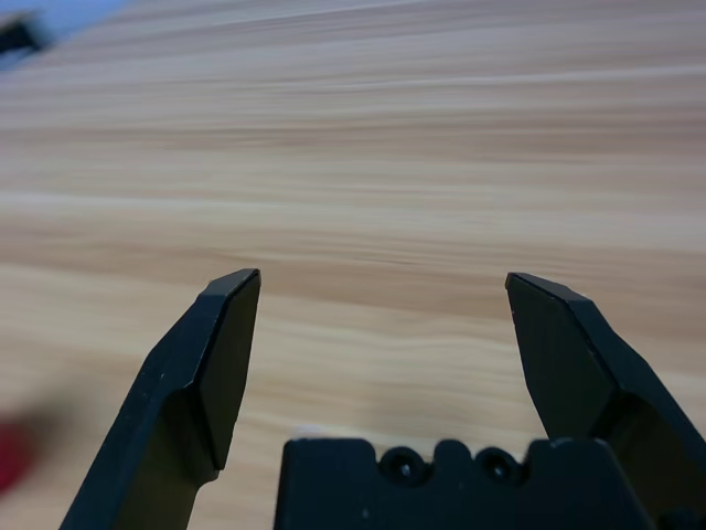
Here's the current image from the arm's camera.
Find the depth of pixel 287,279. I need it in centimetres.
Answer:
28.5 centimetres.
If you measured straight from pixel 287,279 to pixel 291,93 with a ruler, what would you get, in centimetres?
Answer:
26.5 centimetres.
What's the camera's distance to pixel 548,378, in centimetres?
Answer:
10.3 centimetres.
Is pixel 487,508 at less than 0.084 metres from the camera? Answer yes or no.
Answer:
Yes.
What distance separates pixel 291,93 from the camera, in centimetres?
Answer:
46.5 centimetres.
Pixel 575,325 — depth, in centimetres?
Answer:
9.4 centimetres.
